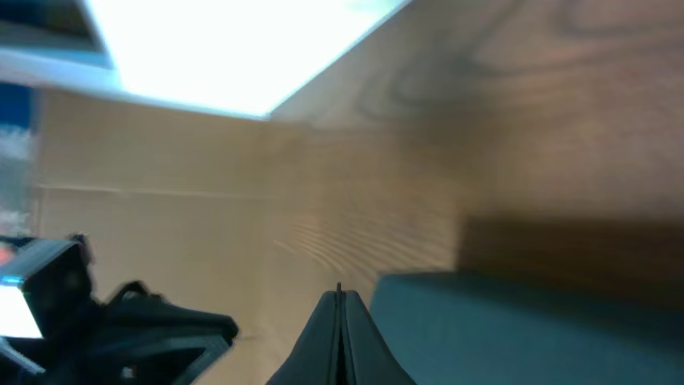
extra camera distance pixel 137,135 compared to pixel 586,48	59.8 cm
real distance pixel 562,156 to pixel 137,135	87.2 cm
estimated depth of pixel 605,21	21.6 cm
